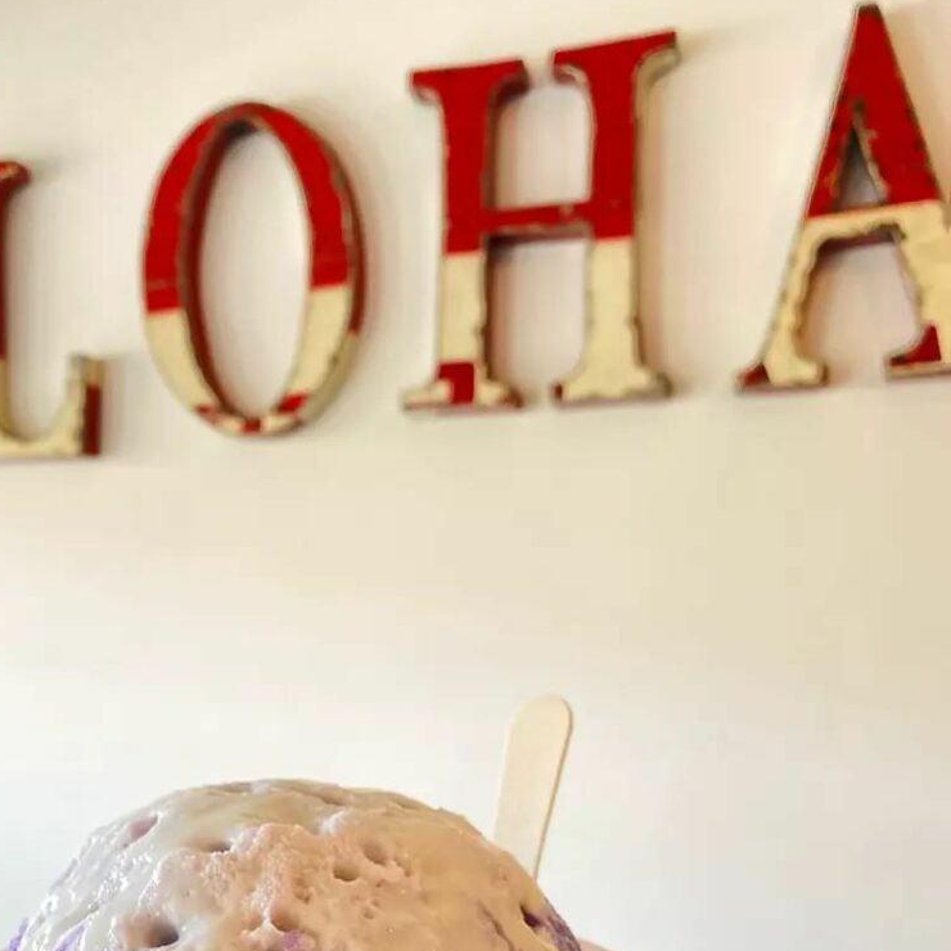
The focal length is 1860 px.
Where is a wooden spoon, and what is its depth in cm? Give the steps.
Pixel: (531, 778)
Endpoints: (517, 860), (548, 694)
Size in the image = √((548 - 517)² + (860 - 694)²) = 169 px
Physical size ≈ 4.1 cm
Distance = focal length × physical size / size in the image = 1860 × 4.1 / 169 = 45.1 cm
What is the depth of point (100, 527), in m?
0.657
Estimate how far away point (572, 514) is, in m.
0.594
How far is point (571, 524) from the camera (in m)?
0.594
